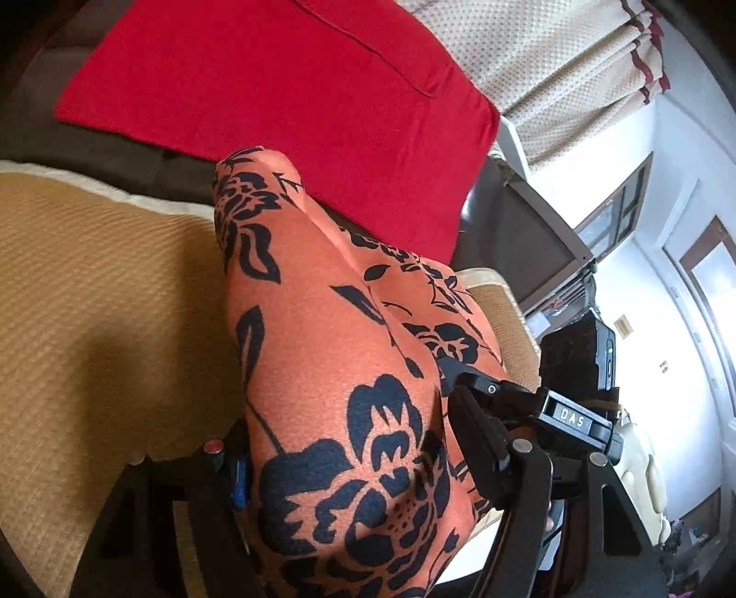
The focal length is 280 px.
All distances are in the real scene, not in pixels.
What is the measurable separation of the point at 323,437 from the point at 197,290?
205 mm

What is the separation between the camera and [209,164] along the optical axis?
1.024 feet

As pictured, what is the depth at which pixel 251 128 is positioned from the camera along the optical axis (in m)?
0.318

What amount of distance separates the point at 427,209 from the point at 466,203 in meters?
0.285

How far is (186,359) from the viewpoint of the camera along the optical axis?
0.181 metres

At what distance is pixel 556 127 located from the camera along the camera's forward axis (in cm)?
97.3

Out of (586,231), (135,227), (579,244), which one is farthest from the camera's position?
(586,231)

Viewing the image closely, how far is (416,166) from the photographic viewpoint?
1.721 feet

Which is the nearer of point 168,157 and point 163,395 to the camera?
point 163,395

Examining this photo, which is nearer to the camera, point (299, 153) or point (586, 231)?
point (299, 153)

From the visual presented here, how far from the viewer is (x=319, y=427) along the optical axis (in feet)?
0.244

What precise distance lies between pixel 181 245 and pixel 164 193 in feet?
0.517

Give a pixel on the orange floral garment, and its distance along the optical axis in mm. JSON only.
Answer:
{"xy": [331, 359], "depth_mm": 84}

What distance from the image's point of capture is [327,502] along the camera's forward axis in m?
0.068

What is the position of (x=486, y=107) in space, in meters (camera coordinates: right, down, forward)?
(0.337, -0.586, 0.580)

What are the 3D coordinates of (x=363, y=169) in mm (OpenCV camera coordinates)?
(-5, -261, 455)

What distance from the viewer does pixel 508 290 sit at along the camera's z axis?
2.482 ft

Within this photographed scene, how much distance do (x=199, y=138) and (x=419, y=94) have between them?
435 millimetres
